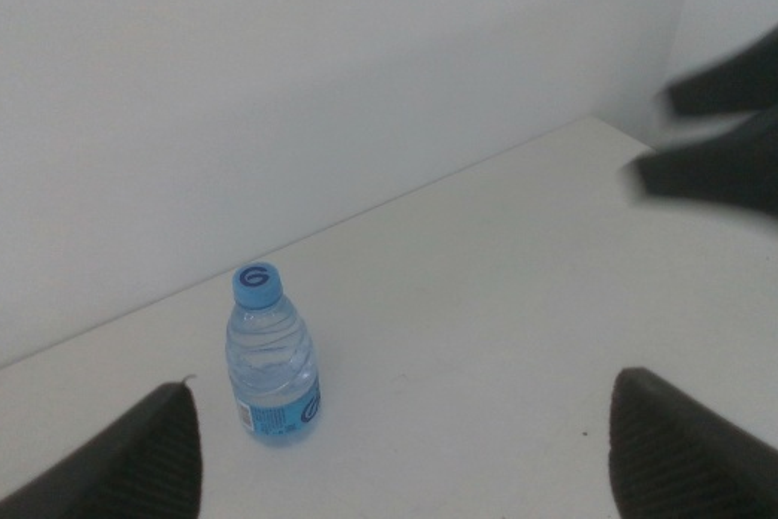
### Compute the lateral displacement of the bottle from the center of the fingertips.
left: 83 mm

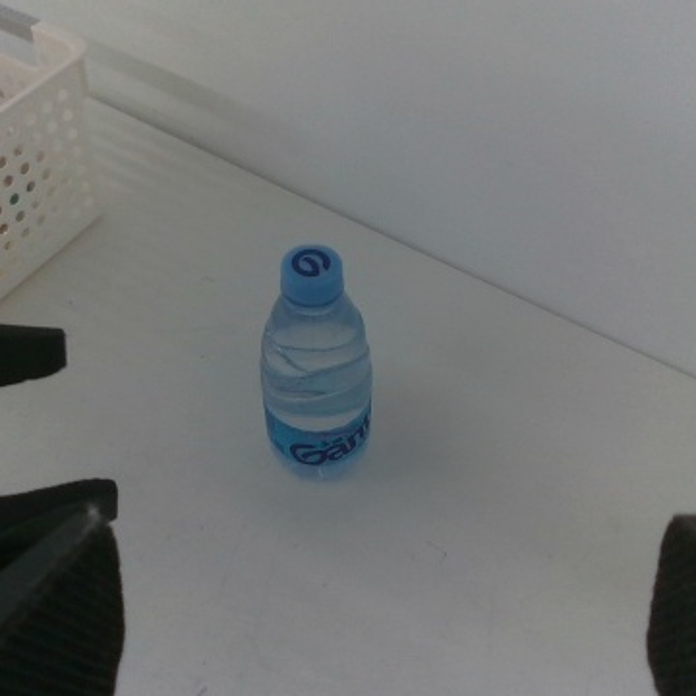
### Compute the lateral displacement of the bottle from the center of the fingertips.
left: 19 mm

